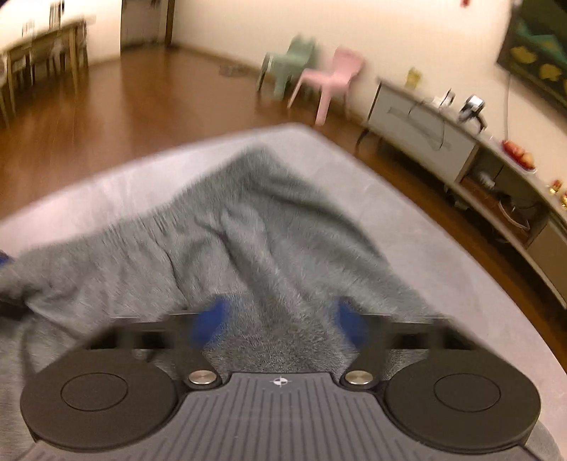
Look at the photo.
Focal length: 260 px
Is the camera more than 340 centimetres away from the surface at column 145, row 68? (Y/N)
N.

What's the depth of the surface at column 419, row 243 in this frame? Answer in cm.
Close to 33.9 centimetres.

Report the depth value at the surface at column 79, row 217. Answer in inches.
The surface at column 79, row 217 sits about 10.2 inches away.

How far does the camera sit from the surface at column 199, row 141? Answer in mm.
Around 1280 millimetres.

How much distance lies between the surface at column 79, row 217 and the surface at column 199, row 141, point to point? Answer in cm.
Roughly 115.2 centimetres in a straight line.

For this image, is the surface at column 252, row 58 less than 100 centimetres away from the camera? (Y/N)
N.

